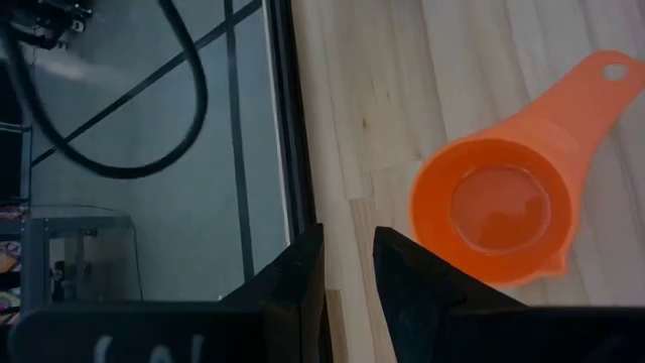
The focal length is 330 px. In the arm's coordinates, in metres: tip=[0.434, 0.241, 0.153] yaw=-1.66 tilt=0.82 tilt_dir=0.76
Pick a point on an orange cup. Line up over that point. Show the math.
Orange cup: pixel (504, 206)
Spot straight below the gripper: (478, 238)
Error right in the image ≈ 0.017 m
Error up in the image ≈ 0.021 m
Image right, in the arm's axes = (cos(yaw), sin(yaw)) = (cos(-1.66), sin(-1.66)) = (-0.089, -0.996)
Image up, in the arm's axes = (-sin(yaw), cos(yaw)) = (0.996, -0.089)
Move = error right · image right + error up · image up = 0.017 · (-0.089, -0.996) + 0.021 · (0.996, -0.089) = (0.019, -0.019) m
Target = tip + move = (0.434, 0.241) + (0.019, -0.019) = (0.453, 0.222) m
Distance to move = √(0.019² + (-0.019)²) = 0.027 m
Already lined up (within 0.02 m)? 0.027 ≥ 0.02, so no
